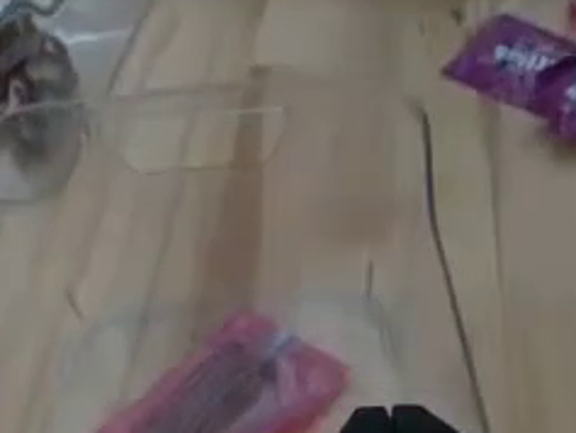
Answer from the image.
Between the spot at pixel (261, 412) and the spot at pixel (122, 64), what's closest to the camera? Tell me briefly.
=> The spot at pixel (261, 412), by the look of it.
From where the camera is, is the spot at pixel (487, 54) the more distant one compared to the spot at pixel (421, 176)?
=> yep
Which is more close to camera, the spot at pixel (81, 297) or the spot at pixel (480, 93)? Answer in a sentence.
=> The nearer one is the spot at pixel (81, 297).
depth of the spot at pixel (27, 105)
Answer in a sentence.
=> I'd estimate 46.3 centimeters.
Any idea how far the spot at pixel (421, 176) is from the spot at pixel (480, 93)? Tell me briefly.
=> approx 7.9 centimeters
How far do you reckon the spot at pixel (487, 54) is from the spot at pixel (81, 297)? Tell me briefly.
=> Approximately 28.0 centimeters.
